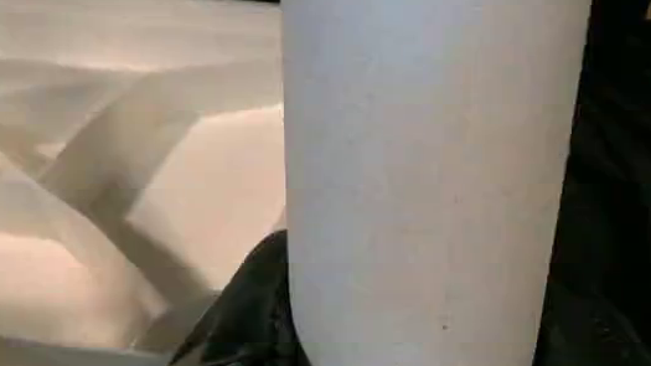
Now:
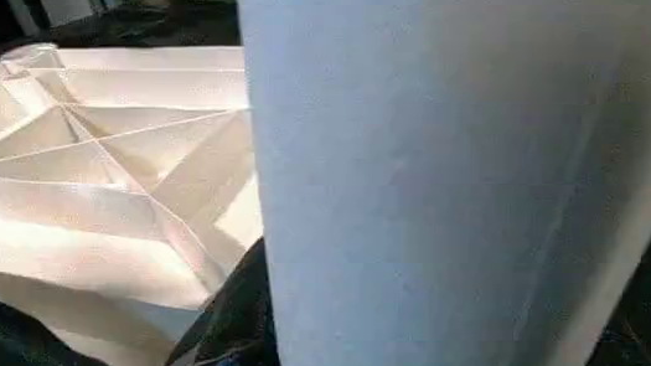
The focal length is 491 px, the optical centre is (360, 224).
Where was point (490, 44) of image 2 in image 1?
out of view
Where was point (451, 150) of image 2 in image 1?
out of view
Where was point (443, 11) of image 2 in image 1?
out of view
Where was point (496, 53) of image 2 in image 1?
out of view
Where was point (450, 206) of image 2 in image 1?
out of view
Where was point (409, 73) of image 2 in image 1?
out of view
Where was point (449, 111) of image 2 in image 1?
out of view
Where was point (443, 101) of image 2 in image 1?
out of view
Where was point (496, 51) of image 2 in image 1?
out of view
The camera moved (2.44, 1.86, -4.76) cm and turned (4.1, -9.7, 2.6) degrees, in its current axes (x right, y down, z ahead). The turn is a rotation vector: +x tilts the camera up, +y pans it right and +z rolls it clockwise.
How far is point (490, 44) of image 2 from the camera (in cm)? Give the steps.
In image 1: out of view, so can't triangulate
Depth ≈ 4.0 cm
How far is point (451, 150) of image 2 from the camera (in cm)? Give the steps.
In image 1: out of view, so can't triangulate
Depth ≈ 4.5 cm
